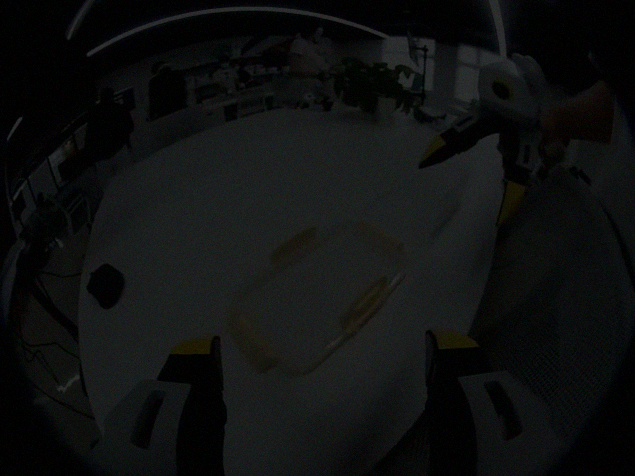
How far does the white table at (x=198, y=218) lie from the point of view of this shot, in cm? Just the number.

30.4

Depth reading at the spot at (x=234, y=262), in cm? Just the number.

23.7

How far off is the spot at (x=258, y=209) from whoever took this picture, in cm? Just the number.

31.3

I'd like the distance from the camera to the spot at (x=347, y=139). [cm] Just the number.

55.6

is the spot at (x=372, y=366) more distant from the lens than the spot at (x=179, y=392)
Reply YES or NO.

YES

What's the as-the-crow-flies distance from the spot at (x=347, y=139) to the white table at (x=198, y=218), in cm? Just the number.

45.2

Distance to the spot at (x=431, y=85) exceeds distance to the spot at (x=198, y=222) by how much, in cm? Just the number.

294.9

